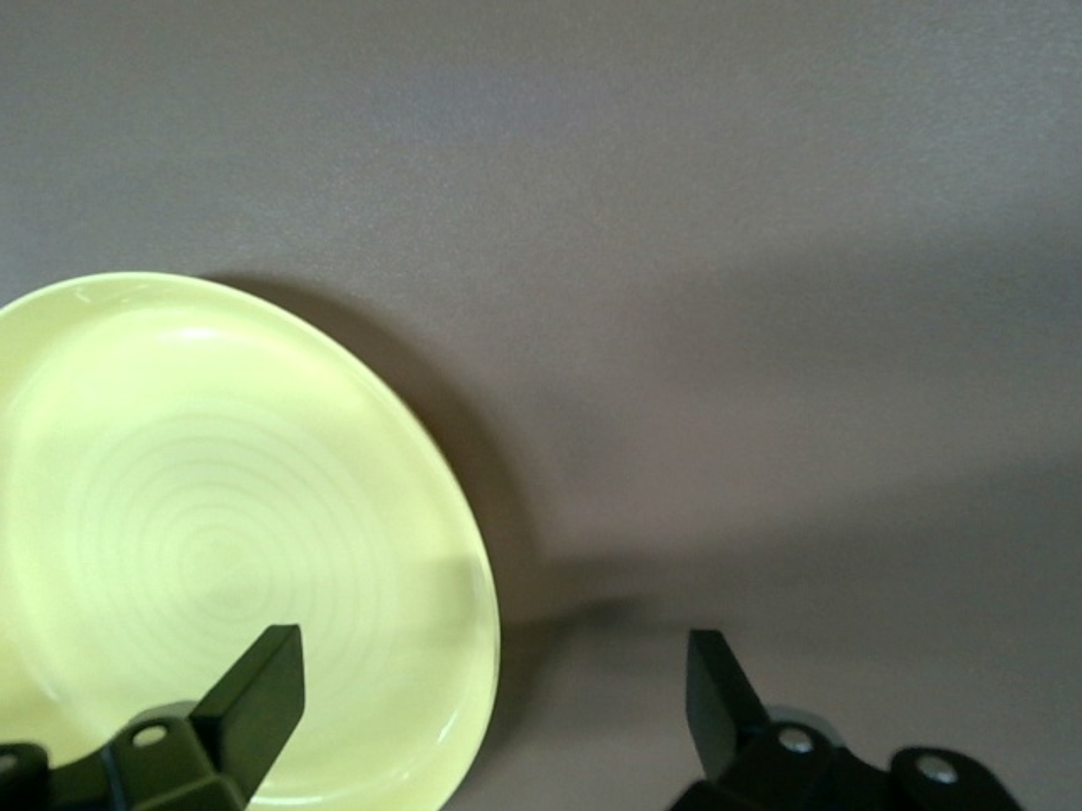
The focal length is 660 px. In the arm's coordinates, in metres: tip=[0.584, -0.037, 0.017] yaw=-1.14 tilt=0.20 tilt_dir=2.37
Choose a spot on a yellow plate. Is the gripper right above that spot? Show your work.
Yellow plate: at (220, 541)
Where the gripper would land: (521, 603)
Gap right in the picture ≈ -0.091 m
Gap up in the picture ≈ 0.014 m
Picture right, in the arm's axes = (cos(yaw), sin(yaw)) = (cos(-1.14), sin(-1.14)) = (0.418, -0.909)
Picture up, in the arm's axes = (-sin(yaw), cos(yaw)) = (0.909, 0.418)
Move = gap right × picture right + gap up × picture up = -0.091 × (0.418, -0.909) + 0.014 × (0.909, 0.418) = (-0.025, 0.089) m
New position = tip + move = (0.584, -0.037) + (-0.025, 0.089) = (0.559, 0.052) m
Length of the move = √((-0.025)² + 0.089²) = 0.092 m
Lined up (within 0.02 m)? 0.092 ≥ 0.02, so no
